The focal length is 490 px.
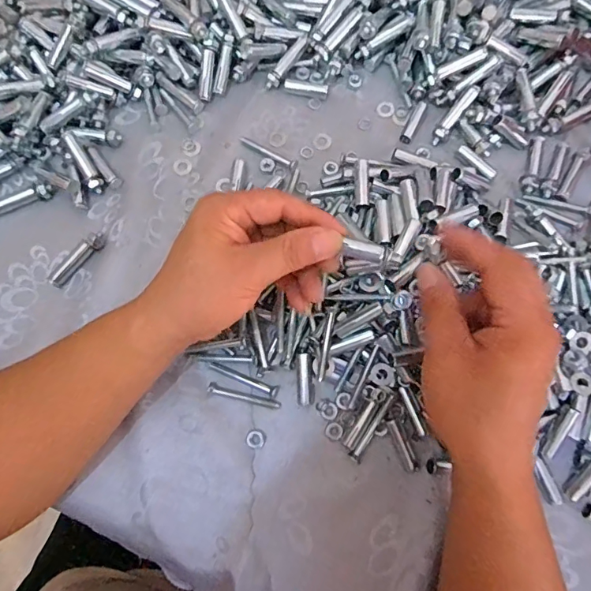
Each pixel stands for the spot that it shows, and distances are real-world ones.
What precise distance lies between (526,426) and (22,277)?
1.269 feet

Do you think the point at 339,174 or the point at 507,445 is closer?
the point at 507,445

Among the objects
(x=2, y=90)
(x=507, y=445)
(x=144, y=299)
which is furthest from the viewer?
(x=2, y=90)

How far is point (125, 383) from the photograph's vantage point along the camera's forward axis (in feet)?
1.014

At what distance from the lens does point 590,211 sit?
414 mm

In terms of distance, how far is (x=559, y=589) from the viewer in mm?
279

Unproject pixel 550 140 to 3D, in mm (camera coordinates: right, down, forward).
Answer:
(222, -135, 432)

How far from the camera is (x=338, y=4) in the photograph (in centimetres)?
43.4

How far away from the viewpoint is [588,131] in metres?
0.438

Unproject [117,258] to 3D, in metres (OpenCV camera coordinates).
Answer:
(-0.148, -0.031, 0.401)

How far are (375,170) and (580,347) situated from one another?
8.07 inches

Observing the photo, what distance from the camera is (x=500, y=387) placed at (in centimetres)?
25.9

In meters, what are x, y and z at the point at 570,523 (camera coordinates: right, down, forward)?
(0.197, 0.164, 0.349)

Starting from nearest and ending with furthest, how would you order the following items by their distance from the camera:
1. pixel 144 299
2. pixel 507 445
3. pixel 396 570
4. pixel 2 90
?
pixel 507 445 → pixel 144 299 → pixel 396 570 → pixel 2 90

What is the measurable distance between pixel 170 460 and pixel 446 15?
1.422ft

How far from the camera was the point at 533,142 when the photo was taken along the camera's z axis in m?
0.429

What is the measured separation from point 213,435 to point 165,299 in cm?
12.5

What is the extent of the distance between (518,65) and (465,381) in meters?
0.310

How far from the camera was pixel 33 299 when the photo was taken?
1.293ft

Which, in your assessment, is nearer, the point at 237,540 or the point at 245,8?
the point at 237,540

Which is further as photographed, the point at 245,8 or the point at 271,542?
the point at 245,8

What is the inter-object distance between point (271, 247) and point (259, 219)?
0.066ft

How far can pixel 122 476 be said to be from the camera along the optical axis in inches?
13.87
